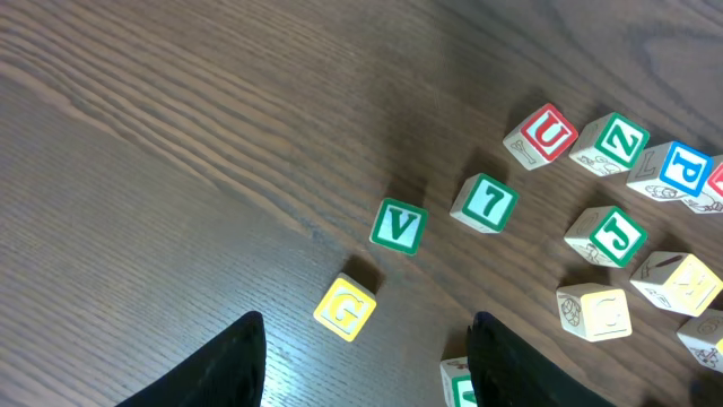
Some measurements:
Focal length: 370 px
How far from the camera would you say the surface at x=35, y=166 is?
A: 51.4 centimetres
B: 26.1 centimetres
B
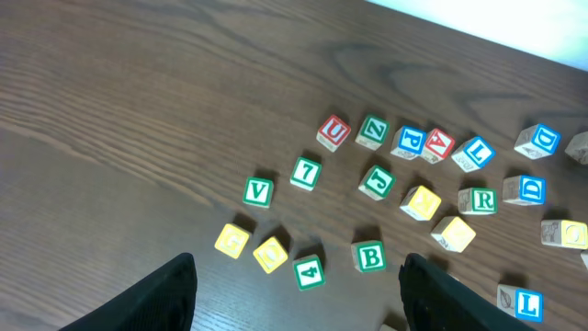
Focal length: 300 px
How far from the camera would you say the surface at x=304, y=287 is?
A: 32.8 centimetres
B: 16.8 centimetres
A
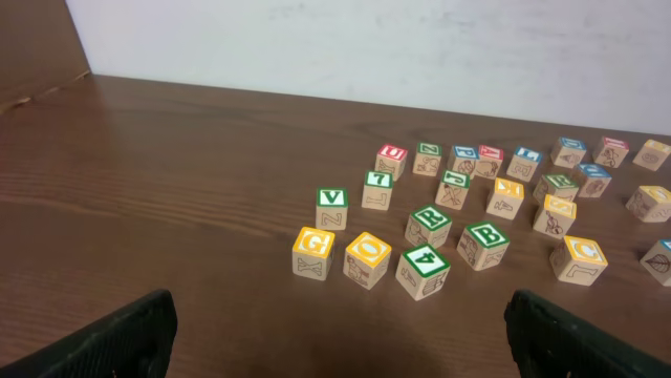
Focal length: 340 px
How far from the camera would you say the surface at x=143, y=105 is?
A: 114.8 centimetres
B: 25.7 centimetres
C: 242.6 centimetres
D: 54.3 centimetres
D
